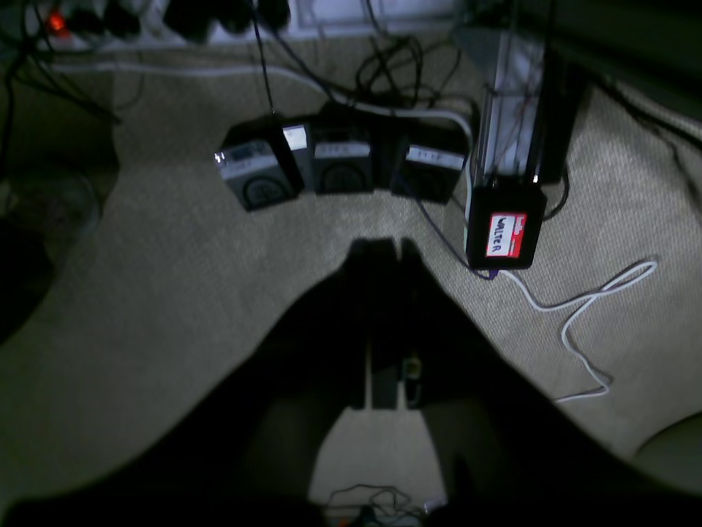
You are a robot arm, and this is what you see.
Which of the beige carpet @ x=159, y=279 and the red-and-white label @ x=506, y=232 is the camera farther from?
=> The beige carpet.
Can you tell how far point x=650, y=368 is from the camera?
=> 82.8 cm.
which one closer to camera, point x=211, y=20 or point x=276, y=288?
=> Point x=211, y=20.
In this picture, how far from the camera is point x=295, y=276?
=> 77.1 cm.
